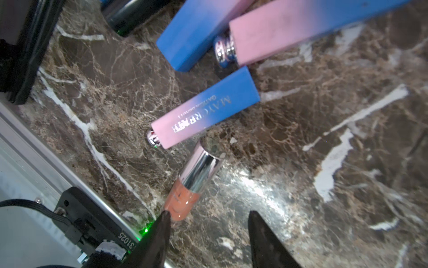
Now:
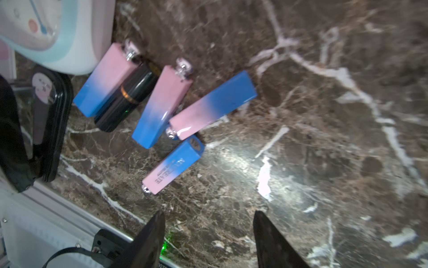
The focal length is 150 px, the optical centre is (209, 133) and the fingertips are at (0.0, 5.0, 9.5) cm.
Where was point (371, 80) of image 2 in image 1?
out of view
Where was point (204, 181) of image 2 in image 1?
[237, 150]
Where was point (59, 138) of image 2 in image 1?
[42, 39]
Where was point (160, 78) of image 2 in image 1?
out of view
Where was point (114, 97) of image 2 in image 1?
out of view
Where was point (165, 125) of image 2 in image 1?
[216, 36]
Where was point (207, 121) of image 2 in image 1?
[298, 36]
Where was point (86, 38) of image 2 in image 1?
out of view
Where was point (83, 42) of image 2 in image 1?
out of view
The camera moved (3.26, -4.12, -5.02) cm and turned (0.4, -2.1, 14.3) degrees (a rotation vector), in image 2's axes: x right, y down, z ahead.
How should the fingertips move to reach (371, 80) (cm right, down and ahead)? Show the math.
In image 1: out of view, so can't triangulate
Depth by eye: about 10.3 cm
Right of the camera: about 11.2 cm
Down from the camera: about -3.4 cm
Offset = (right, down, depth) - fingertips = (11.2, -3.4, 10.3) - (0.0, 5.0, 9.5) = (11.2, -8.4, 0.8) cm
Would the fingertips close on that exact spot? no
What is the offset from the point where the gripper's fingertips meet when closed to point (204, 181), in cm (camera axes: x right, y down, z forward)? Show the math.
In image 1: (237, 150)
Lens distortion: small
With the camera's turn undone = (237, 150) rotated by (-0.4, 2.1, -14.3) degrees = (246, 143)
Disparity in x = 246 - 204 = 42 px
Pixels from centre = 246 - 209 = 37 px
Depth = (focal length * move right - pixels from centre * move ahead) / disparity = (150 * 3.26 - 37 * (-5.02)) / 42 = (489 - (-185.74)) / 42 = 674.74 / 42 = 16.1 cm
Right of the camera: about -0.6 cm
Down from the camera: about 4.8 cm
Offset = (right, down, depth) - fingertips = (-0.6, 4.8, 16.1) - (0.0, 5.0, 9.5) = (-0.6, -0.2, 6.6) cm
Would the fingertips close on that exact spot? no
